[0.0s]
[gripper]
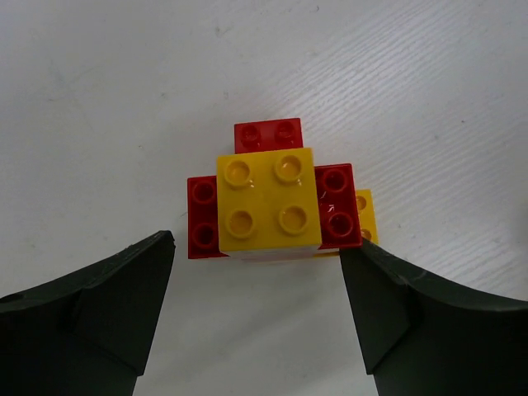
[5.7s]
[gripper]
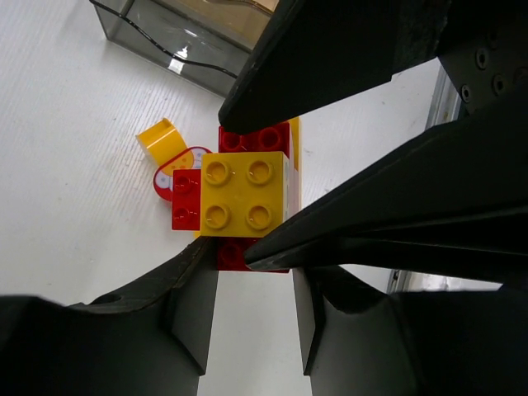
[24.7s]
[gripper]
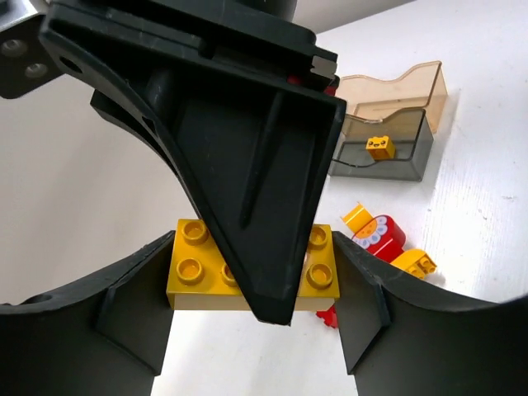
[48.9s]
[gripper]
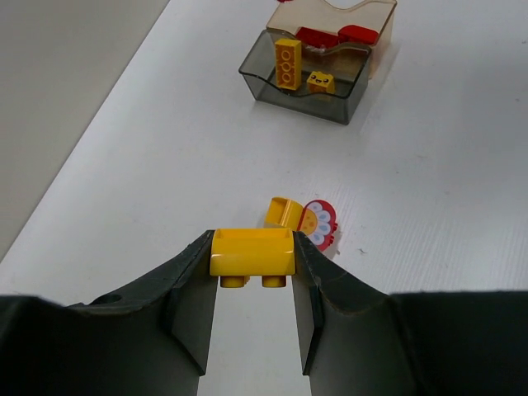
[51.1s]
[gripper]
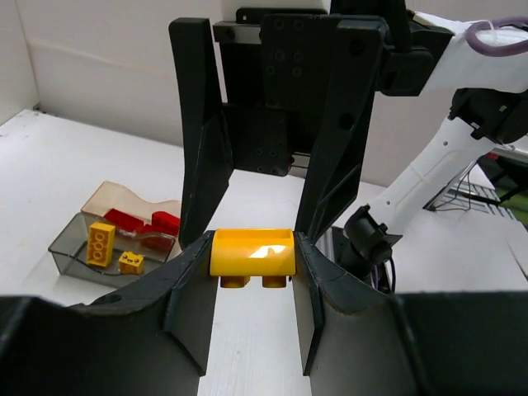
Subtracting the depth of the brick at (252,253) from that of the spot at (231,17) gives 0.061 meters.
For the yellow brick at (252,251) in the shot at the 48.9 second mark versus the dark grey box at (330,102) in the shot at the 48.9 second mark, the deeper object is the dark grey box.
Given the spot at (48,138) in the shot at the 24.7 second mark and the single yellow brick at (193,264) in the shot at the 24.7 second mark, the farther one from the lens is the spot at (48,138) in the shot at the 24.7 second mark.
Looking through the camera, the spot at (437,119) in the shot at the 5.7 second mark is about 0.450 meters away.
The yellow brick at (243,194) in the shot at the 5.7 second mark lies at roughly 0.119 meters from the camera.
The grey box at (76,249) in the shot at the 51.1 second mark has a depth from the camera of 0.520 meters.
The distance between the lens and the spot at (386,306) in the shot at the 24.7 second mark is 0.074 meters.
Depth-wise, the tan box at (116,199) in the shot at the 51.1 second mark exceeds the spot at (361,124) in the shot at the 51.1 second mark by 0.404 meters.
